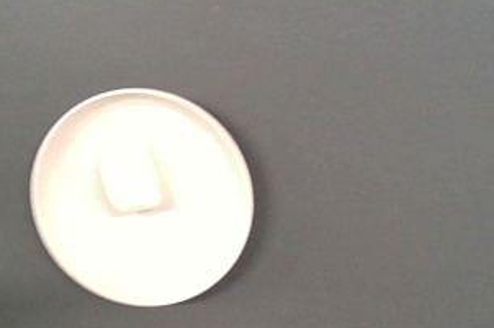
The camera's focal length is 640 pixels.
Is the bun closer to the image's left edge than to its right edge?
Yes.
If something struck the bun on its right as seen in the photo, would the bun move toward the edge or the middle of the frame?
The edge.
